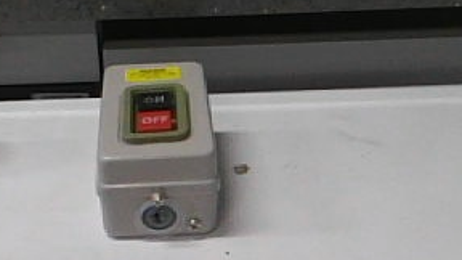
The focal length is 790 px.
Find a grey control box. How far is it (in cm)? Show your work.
Position in the image: (156, 142)
Edges: (98, 153), (215, 147)
Size in the image = √((215 − 98)² + (153 − 147)²) = 117 px
True size ≈ 5.5 cm
Distance from the camera = focal length × true size ÷ size in the image = 790 × 5.5 ÷ 117 = 37.1 cm
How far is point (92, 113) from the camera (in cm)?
50.8
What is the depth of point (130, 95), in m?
0.414
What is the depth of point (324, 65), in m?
0.512
